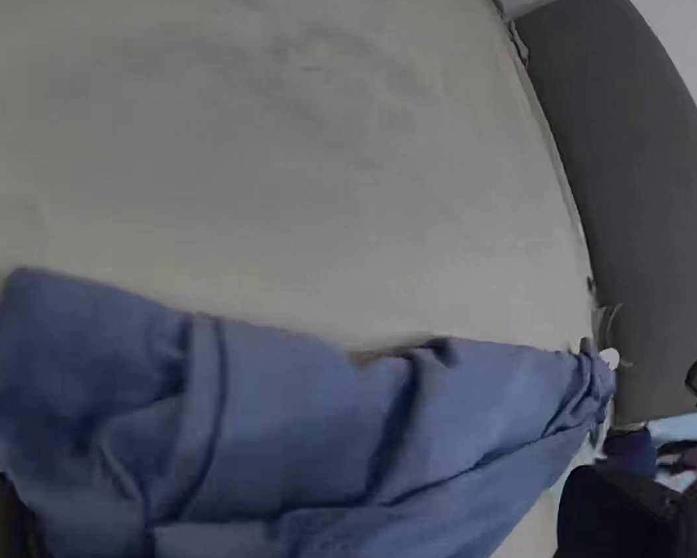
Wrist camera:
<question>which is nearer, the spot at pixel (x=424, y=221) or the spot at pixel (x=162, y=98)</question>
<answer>the spot at pixel (x=162, y=98)</answer>
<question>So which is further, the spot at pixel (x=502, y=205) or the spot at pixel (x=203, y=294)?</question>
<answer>the spot at pixel (x=502, y=205)</answer>
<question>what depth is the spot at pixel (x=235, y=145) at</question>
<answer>about 121 mm</answer>
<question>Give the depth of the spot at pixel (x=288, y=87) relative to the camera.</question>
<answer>about 149 mm</answer>
